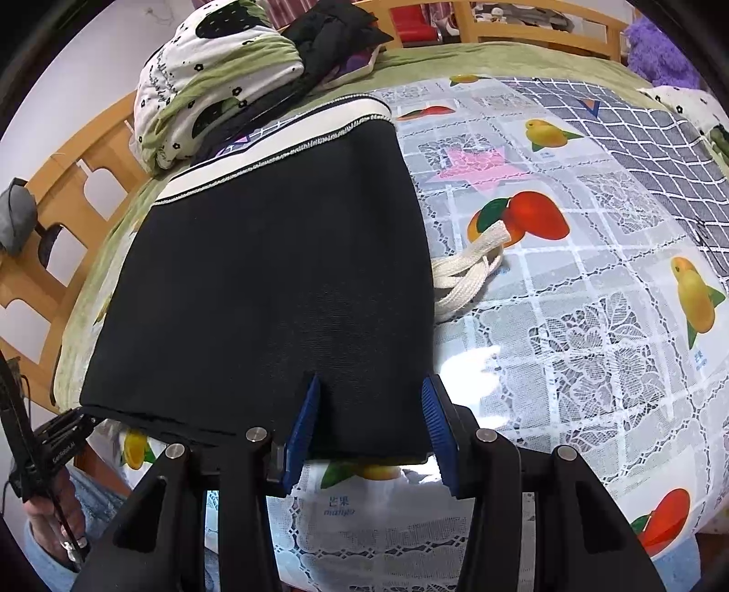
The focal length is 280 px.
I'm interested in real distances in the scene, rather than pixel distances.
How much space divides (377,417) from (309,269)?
3.35 inches

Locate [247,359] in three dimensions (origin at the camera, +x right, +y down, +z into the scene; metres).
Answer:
(-0.066, 0.026, 0.140)

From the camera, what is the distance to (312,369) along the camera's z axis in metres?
0.128

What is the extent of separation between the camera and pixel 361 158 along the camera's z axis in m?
0.168

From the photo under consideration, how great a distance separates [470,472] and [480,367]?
0.274 feet

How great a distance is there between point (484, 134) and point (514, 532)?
34.2 centimetres

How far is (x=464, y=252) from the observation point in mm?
166

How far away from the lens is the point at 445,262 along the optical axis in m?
0.171

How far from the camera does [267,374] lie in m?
0.134

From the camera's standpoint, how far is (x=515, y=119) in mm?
258

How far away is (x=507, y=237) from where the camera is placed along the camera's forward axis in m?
0.154

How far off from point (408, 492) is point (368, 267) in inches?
4.52

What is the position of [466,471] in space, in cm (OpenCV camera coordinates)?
(2.6, 4.3, 6.3)

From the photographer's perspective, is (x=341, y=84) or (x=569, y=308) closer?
(x=569, y=308)

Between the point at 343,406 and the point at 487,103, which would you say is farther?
the point at 487,103

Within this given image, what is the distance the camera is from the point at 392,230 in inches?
5.68

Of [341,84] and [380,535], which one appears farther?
[341,84]

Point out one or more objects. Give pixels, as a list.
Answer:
- white drawstring cord (465,278)
